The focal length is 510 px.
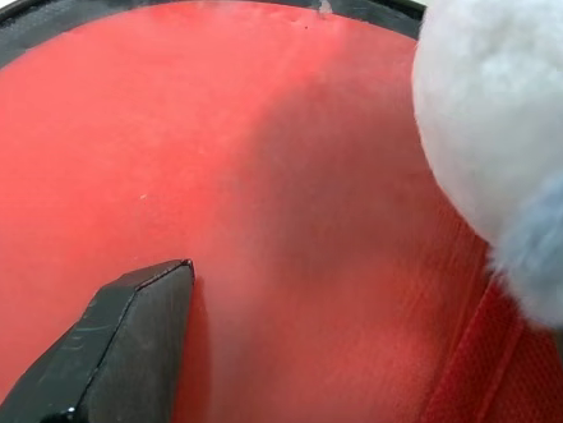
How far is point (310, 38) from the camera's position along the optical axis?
0.507 feet

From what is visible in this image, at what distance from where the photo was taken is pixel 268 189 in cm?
12.3

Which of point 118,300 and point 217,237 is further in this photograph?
point 217,237

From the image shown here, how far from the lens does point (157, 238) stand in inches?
4.56

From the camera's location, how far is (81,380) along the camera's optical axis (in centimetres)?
6.3

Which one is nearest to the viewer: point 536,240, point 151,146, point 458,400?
point 536,240

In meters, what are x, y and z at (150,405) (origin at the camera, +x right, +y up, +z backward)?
(-0.020, -0.030, -0.079)

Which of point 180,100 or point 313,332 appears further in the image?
point 180,100

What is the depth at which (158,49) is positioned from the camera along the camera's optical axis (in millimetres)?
150

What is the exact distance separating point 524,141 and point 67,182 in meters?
0.10

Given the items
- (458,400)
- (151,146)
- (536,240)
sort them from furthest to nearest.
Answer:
(151,146) > (458,400) > (536,240)

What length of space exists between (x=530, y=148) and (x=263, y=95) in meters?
0.09

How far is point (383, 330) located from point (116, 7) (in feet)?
0.41

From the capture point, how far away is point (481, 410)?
91 millimetres

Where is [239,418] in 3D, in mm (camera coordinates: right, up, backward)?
(-8, -39, -95)

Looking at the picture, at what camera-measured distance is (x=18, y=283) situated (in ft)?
0.35

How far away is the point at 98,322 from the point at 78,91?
87mm

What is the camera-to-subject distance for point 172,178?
12.4 cm

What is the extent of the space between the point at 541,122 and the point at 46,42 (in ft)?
0.45

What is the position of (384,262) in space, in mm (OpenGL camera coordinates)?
(23, -12, -113)

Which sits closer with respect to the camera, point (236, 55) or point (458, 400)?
point (458, 400)

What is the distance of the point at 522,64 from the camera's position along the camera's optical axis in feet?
0.23

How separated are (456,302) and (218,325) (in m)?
0.05
